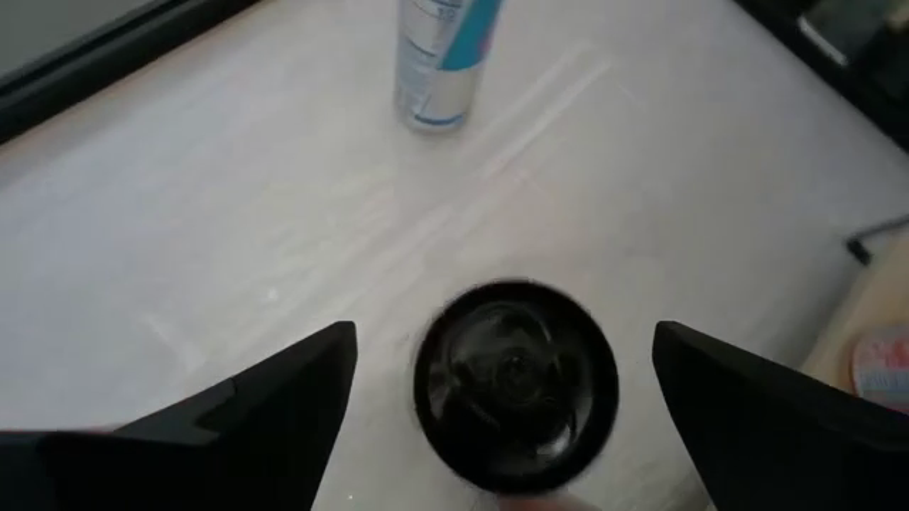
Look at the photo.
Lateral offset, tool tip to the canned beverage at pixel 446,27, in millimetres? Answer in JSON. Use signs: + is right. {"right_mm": -16}
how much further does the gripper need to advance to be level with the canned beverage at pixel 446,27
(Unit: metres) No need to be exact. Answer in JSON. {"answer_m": 0.15}
